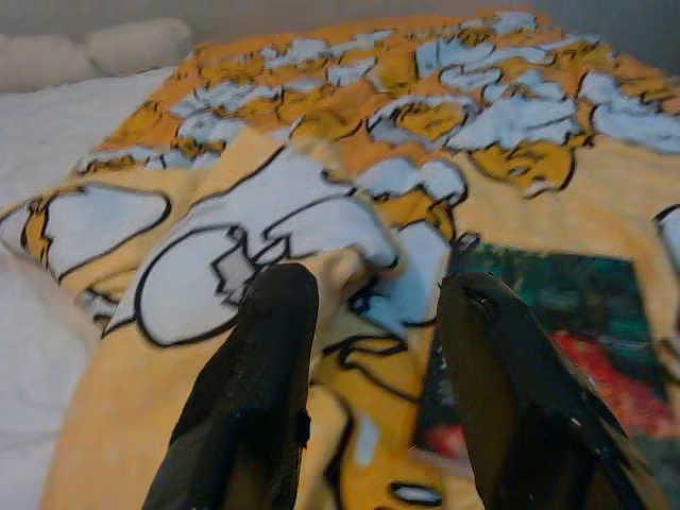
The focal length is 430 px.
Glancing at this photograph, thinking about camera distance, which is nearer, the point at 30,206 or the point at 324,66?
the point at 30,206

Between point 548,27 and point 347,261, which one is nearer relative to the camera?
point 347,261

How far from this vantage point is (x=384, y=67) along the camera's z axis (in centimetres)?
75.3

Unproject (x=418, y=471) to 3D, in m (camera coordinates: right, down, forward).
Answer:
(0.038, 0.112, 0.227)

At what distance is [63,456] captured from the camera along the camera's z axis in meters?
0.24

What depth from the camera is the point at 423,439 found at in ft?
0.78

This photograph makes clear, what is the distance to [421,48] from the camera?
0.81 metres

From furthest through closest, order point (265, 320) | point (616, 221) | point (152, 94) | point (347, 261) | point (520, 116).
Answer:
point (152, 94) > point (520, 116) > point (616, 221) > point (347, 261) > point (265, 320)

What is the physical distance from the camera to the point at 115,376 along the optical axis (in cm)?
25.4

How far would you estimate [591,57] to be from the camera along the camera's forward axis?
70.6cm

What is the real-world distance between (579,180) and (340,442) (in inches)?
13.99

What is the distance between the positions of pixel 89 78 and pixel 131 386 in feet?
3.66

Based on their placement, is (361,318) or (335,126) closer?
(361,318)

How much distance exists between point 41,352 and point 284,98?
54.7 cm

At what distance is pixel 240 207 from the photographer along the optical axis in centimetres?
35.7

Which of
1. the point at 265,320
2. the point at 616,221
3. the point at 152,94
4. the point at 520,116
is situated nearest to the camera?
the point at 265,320

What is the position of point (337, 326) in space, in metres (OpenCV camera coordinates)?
(-0.005, 0.048, 0.296)

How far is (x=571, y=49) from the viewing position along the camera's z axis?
753mm

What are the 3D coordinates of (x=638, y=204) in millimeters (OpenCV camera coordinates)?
(262, -47, 387)

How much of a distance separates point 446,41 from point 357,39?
244 millimetres

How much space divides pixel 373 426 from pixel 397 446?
0.65 inches

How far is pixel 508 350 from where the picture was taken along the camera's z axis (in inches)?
2.69

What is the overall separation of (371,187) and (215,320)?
0.25 metres
